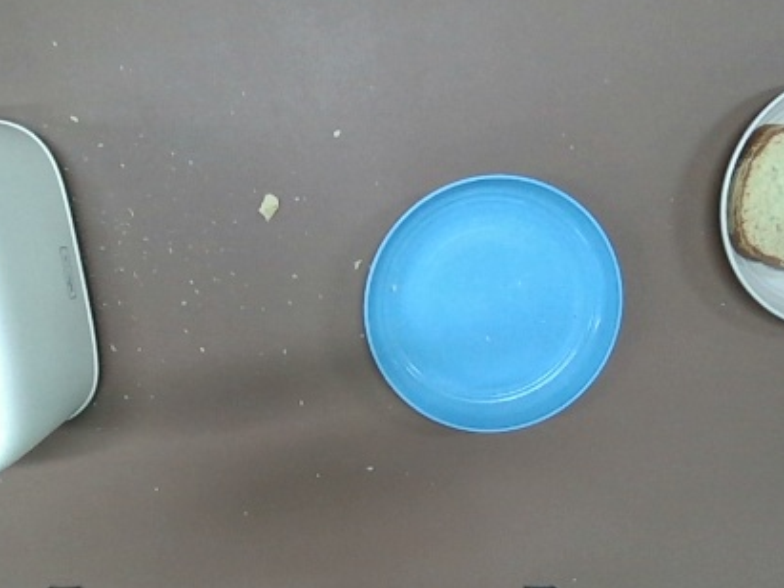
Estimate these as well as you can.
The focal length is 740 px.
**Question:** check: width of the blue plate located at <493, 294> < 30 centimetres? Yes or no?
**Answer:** Yes.

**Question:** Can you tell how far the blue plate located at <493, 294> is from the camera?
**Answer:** 57.9 centimetres.

